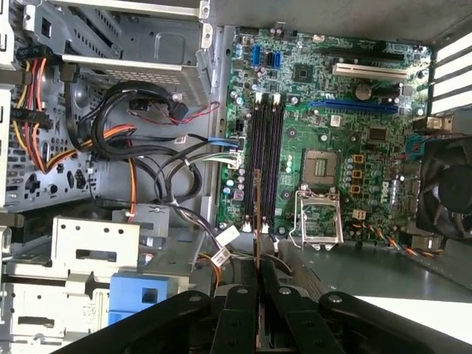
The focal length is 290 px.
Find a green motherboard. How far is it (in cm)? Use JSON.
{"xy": [348, 134], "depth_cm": 35.0}
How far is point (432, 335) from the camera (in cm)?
8.2
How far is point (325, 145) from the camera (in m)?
0.350
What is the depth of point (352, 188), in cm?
34.9
